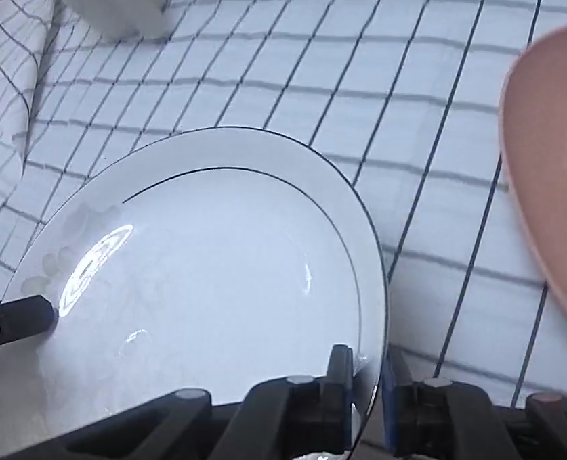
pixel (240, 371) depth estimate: 0.183m
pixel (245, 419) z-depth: 0.084m
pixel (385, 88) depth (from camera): 0.303m
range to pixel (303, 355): 0.171m
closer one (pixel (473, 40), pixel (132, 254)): pixel (132, 254)
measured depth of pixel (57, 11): 0.572m
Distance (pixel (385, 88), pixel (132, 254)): 0.184m
